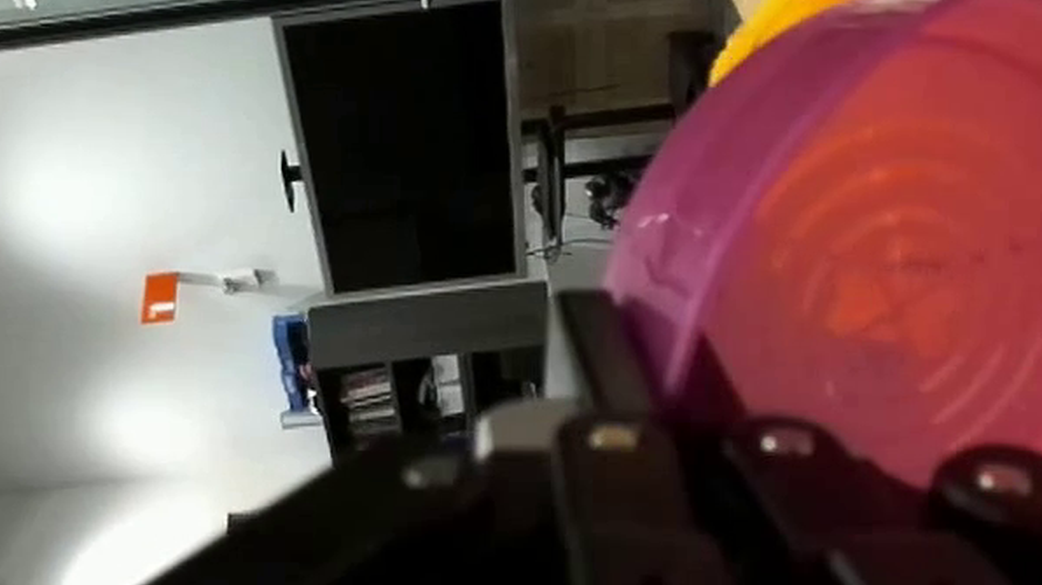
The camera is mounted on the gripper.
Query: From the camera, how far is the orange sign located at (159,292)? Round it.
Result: about 210 inches
